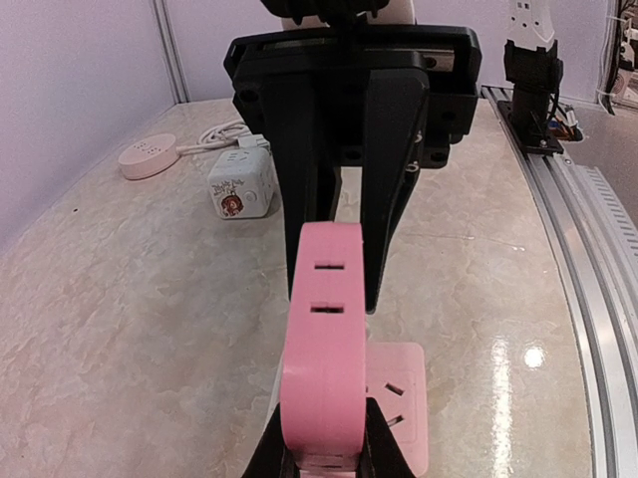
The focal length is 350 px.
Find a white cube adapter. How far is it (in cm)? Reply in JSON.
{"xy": [239, 184], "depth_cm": 34.4}
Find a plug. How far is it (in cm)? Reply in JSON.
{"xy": [321, 349], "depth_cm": 6.6}
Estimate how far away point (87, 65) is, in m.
0.53
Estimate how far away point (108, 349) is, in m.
0.26
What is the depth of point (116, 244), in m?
0.37
